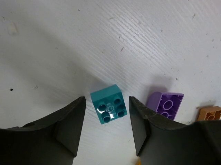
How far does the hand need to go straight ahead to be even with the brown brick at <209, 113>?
about 1.1 centimeters
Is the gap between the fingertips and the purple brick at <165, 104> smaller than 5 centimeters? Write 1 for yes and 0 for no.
0
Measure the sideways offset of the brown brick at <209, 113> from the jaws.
right by 15.4 centimeters
